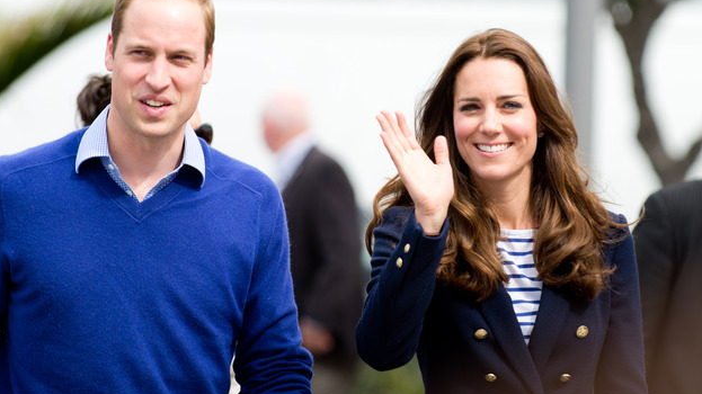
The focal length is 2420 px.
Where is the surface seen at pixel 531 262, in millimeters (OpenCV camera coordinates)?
(496, 181, 6660)

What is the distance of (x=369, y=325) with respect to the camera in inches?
243

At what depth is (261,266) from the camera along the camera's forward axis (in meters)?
6.15

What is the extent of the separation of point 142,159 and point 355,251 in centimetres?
700

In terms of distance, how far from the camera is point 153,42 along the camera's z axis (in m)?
5.90

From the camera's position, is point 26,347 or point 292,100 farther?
point 292,100

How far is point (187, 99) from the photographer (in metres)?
5.99

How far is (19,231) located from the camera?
5.74 m

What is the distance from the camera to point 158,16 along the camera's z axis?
5.89m

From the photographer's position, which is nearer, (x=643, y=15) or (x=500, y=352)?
(x=500, y=352)

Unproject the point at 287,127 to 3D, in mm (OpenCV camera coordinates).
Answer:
(-351, -385, 13446)

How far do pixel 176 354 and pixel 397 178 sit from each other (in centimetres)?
132

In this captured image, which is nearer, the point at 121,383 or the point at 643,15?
the point at 121,383

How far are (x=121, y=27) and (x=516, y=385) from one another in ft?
4.56

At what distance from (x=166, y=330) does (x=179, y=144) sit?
631mm

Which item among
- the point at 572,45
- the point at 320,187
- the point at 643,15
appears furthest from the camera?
the point at 643,15

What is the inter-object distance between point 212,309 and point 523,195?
135cm

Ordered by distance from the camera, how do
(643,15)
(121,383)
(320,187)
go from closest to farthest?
(121,383), (320,187), (643,15)

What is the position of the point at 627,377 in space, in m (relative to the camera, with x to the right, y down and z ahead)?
(0.74, 0.49, 6.53)

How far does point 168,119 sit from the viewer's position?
5924 millimetres

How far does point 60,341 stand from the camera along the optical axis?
5.70 m

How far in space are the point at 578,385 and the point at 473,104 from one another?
33.0 inches

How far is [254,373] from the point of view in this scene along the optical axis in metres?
6.21
